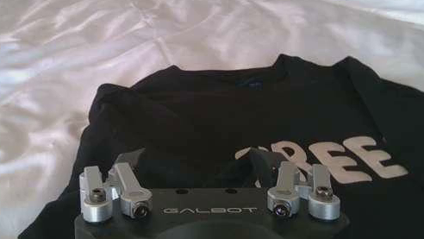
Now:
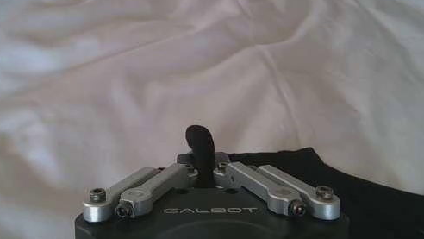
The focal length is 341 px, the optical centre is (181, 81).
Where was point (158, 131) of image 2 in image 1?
[90, 84]
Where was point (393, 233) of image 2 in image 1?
[214, 84]
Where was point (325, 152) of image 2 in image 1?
[186, 68]
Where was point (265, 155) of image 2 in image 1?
[147, 75]
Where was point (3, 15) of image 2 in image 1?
out of view
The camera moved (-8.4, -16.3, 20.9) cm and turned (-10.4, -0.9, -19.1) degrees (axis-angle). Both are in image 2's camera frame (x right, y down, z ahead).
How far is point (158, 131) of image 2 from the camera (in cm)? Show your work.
Same point in image 1: (90, 84)
Lens distortion: small
With the camera's turn undone = (90, 84) rotated by (10.4, 0.9, 19.1) degrees = (108, -7)
Parallax in y = -7 - 131 = -138 px
Pixels from centre = -7 - 81 = -88 px
Depth = (focal length * move down - pixels from centre * move ahead) / parallax = (341 * (-16.3) - (-88) * 20.9) / (-138) = (-5558.3 - (-1839.2)) / (-138) = -3719.1 / (-138) = 26.9 cm
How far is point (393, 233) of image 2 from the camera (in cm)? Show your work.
Same point in image 1: (214, 84)
Lens distortion: small
With the camera's turn undone = (214, 84) rotated by (10.4, 0.9, 19.1) degrees = (227, 34)
Parallax in y = 34 - 233 = -199 px
Pixels from centre = 34 - 81 = -47 px
Depth = (focal length * move down - pixels from centre * move ahead) / parallax = (341 * (-16.3) - (-47) * 20.9) / (-199) = (-5558.3 - (-982.3)) / (-199) = -4576 / (-199) = 23.0 cm
